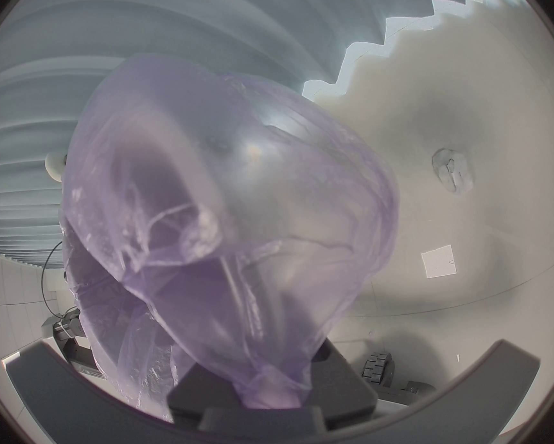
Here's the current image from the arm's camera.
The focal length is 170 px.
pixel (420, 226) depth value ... 33.3 cm
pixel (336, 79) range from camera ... 40.7 cm
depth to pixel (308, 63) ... 35.5 cm
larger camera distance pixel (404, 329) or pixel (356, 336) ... pixel (356, 336)
